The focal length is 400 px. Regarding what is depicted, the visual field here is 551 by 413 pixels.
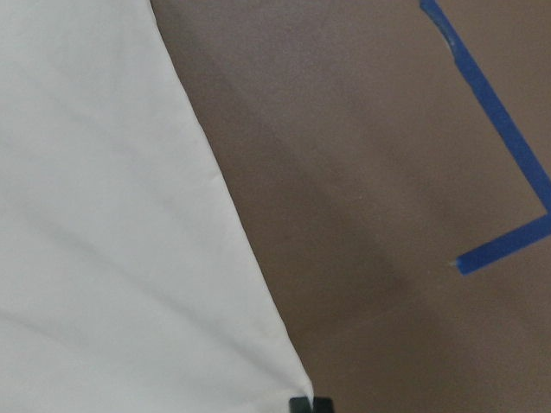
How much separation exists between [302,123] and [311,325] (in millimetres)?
114

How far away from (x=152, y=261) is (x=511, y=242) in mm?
194

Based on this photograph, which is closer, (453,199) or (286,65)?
(453,199)

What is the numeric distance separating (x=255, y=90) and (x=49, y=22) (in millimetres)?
150

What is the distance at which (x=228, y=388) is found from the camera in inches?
8.01

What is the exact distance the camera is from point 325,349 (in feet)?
0.69

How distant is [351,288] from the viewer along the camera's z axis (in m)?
0.21

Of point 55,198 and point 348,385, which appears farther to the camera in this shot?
point 55,198

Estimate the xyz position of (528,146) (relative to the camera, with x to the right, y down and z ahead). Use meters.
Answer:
(0.136, -0.032, 0.213)

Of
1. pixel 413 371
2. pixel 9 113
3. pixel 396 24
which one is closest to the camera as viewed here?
pixel 413 371

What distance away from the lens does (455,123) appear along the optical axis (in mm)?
221

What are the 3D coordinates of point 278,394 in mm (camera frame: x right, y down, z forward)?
(2, 90, 192)

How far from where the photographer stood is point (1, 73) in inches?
10.38

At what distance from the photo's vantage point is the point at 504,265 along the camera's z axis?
0.674ft

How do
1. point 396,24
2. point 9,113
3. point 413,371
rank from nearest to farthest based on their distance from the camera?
1. point 413,371
2. point 396,24
3. point 9,113

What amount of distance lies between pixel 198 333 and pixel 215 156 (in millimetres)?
101

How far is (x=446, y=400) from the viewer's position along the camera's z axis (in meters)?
0.20

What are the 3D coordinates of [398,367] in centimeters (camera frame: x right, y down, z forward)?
(6.3, 8.3, 20.5)

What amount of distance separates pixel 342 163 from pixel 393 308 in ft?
0.27

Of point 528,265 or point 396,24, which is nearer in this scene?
point 528,265

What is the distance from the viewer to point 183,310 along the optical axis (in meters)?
0.22

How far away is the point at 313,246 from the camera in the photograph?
0.725 ft

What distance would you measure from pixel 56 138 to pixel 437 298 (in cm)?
24.3
